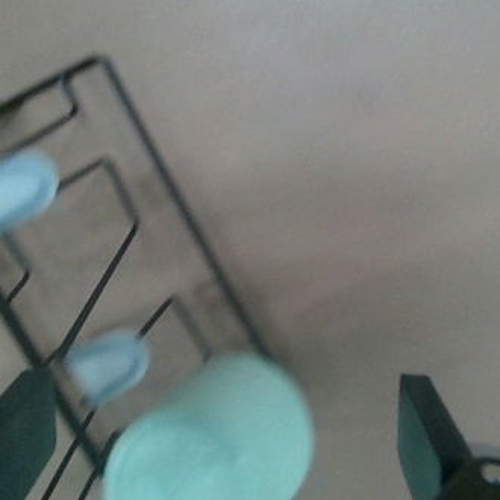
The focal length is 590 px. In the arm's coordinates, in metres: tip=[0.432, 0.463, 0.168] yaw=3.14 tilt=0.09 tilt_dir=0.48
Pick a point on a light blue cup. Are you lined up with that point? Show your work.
Light blue cup: pixel (217, 458)
Spot straight below the gripper: (273, 228)
Error right in the picture ≈ -0.012 m
Error up in the picture ≈ -0.049 m
Picture right, in the arm's axes = (cos(yaw), sin(yaw)) = (cos(3.14), sin(3.14)) = (-1.000, 0.002)
Picture up, in the arm's axes = (-sin(yaw), cos(yaw)) = (-0.002, -1.000)
Move = error right * picture right + error up * picture up = -0.012 * (-1.000, 0.002) + (-0.049) * (-0.002, -1.000) = (0.012, 0.049) m
Goal = tip + move = (0.432, 0.463) + (0.012, 0.049) = (0.444, 0.512) m
Length of the move = sqrt(0.012^2 + 0.049^2) = 0.050 m
Lined up (within 0.02 m)? 0.050 >= 0.02, so no
